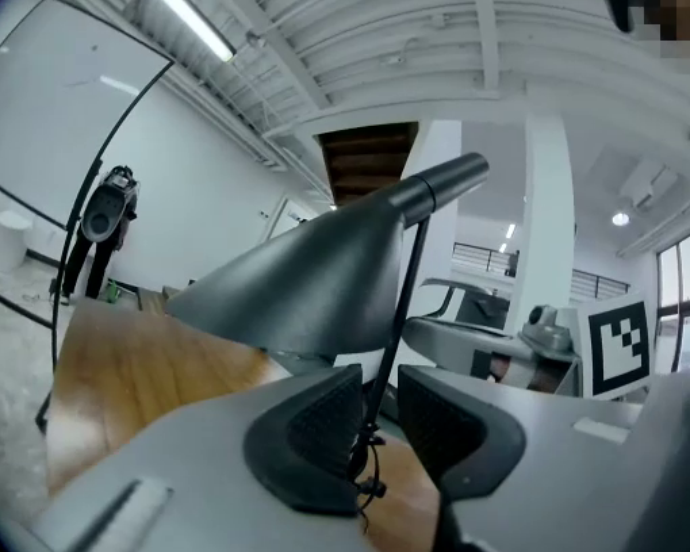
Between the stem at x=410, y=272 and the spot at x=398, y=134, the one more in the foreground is the stem at x=410, y=272.
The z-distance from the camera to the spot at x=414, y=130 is 6 ft.
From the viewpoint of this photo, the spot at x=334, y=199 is 10 ft away.
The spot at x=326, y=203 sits 15 ft from the camera.
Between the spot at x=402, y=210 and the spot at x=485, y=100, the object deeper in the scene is the spot at x=485, y=100.
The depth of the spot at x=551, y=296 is 2 ft.
